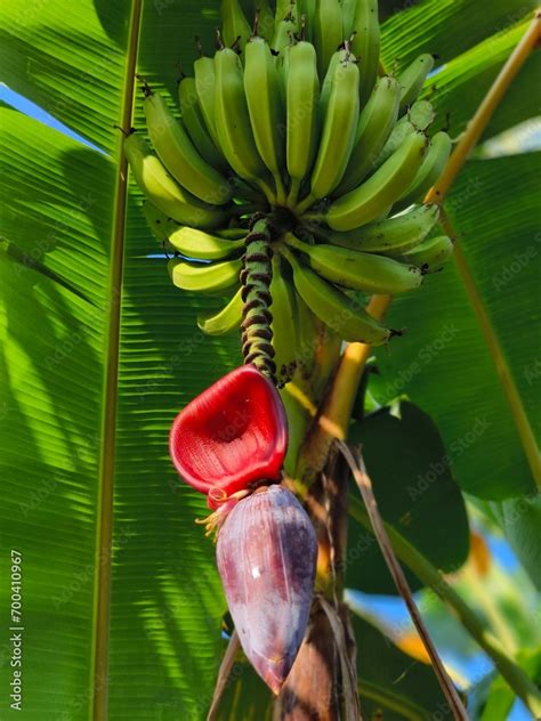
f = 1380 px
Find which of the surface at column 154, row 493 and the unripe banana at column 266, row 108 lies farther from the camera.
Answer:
the surface at column 154, row 493
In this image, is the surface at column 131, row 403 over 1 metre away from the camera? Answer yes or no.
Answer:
yes
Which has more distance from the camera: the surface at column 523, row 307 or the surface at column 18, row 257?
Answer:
the surface at column 523, row 307
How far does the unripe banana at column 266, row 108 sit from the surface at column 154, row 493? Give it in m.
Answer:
0.43 metres
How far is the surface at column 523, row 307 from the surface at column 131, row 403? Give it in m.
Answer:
0.48 metres
